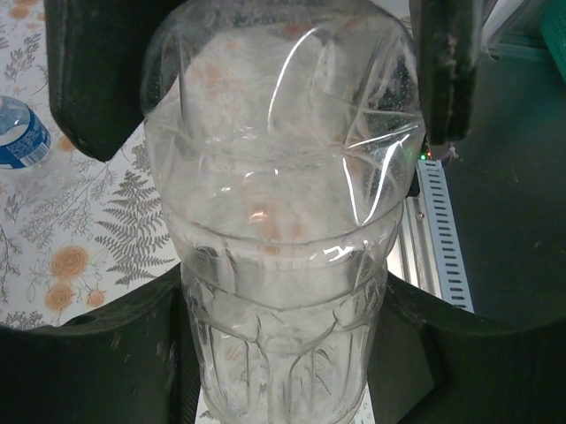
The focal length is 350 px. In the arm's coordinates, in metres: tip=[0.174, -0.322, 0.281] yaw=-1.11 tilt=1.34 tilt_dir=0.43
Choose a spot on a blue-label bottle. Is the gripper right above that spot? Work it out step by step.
Blue-label bottle: pixel (19, 132)
Going straight down, the gripper lands at: (259, 337)
Error right in the image ≈ -0.249 m
Error up in the image ≈ 0.173 m
Image right, in the arm's axes = (cos(yaw), sin(yaw)) = (cos(-1.11), sin(-1.11)) = (0.445, -0.896)
Image up, in the arm's axes = (-sin(yaw), cos(yaw)) = (0.896, 0.445)
Move = error right × image right + error up × image up = -0.249 × (0.445, -0.896) + 0.173 × (0.896, 0.445) = (0.044, 0.300) m
New position = tip + move = (0.174, -0.322) + (0.044, 0.300) = (0.218, -0.022) m
Distance to move = √(0.044² + 0.300²) = 0.303 m
Lined up (within 0.02 m)? 0.303 ≥ 0.02, so no
